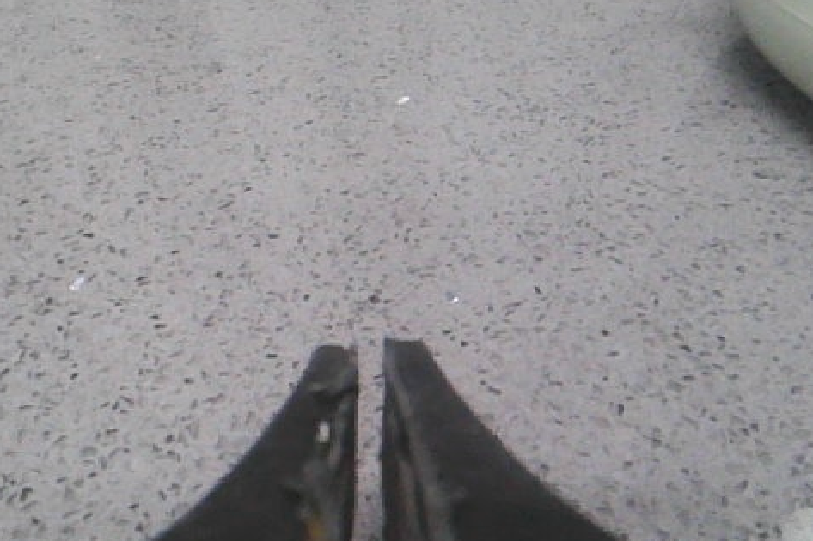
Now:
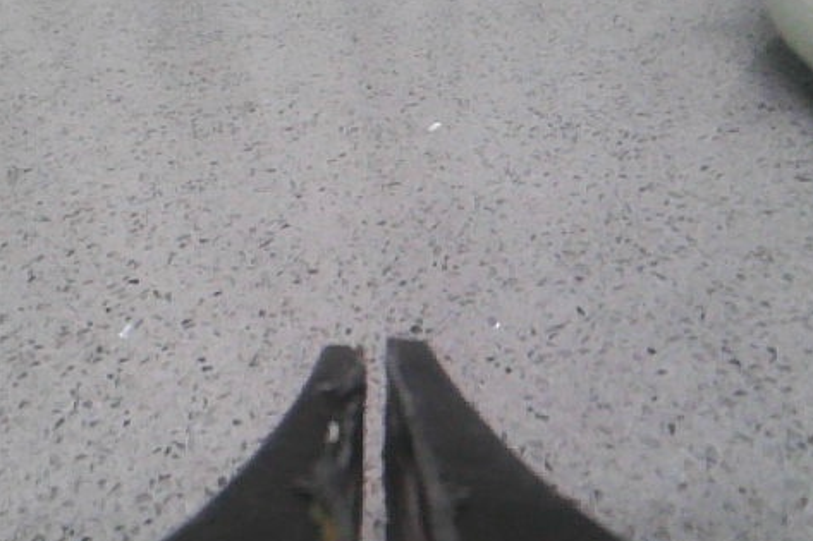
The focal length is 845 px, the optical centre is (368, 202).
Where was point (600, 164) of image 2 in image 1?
[565, 148]
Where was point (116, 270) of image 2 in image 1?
[70, 222]
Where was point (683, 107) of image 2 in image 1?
[648, 98]
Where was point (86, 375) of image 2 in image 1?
[35, 326]
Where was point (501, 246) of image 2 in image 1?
[462, 222]
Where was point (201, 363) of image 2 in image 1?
[155, 320]
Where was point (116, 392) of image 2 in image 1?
[64, 344]
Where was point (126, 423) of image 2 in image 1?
[74, 376]
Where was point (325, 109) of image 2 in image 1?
[294, 75]
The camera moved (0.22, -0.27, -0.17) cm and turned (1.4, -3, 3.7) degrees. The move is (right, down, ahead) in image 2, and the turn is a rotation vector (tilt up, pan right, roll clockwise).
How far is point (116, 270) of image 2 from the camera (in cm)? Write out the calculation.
In image 1: (70, 222)
Lens distortion: small
Without the rotation = (70, 222) rotated by (-1.4, 3, -3.7) degrees = (121, 260)
Parallax in y = 260 - 270 = -10 px
Pixels from centre = 260 - 202 = 58 px
Depth = (focal length * move down - pixels from centre * move ahead) / parallax = (845 * (-0.27) - 58 * (-0.17)) / (-10) = (-228.15 - (-9.86)) / (-10) = -218.29 / (-10) = 21.8 cm
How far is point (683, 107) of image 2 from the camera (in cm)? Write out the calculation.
In image 1: (648, 98)
Lens distortion: small
Without the rotation = (648, 98) rotated by (-1.4, 3, -3.7) degrees = (690, 98)
Parallax in y = 98 - 107 = -9 px, too small to triangulate
Estimated depth ~ 27.3 cm
